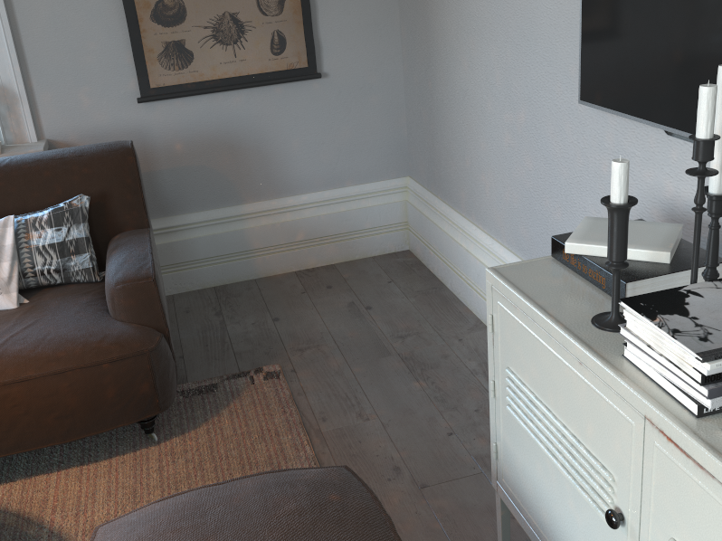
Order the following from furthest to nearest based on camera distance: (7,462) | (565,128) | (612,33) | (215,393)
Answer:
1. (215,393)
2. (7,462)
3. (565,128)
4. (612,33)

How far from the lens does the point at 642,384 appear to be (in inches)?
49.2

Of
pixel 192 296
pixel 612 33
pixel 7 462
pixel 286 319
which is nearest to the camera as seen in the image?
pixel 612 33

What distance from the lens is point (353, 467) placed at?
235 centimetres

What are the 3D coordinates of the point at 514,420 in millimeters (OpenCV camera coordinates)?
(327, 319, 1721)

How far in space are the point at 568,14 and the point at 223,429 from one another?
162cm

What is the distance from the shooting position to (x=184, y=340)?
3206 mm

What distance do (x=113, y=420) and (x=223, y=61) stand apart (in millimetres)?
1656

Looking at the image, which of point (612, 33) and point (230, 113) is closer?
point (612, 33)

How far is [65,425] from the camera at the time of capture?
7.61ft

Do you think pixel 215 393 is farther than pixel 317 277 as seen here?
No

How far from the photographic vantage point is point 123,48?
3258 mm

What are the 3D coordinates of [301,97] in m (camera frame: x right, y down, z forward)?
(-0.26, -0.77, 3.54)

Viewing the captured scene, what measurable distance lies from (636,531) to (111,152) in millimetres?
2194

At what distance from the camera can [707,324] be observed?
3.93 ft

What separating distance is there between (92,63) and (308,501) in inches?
92.5

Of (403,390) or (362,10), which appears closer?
(403,390)

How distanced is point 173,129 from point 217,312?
0.81m

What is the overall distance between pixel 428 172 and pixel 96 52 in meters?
1.48

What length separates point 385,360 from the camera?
2.92 m

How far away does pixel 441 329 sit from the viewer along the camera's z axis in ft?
10.2

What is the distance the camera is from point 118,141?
2.91 metres

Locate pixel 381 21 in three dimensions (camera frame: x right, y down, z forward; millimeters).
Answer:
(89, -1096, 3514)
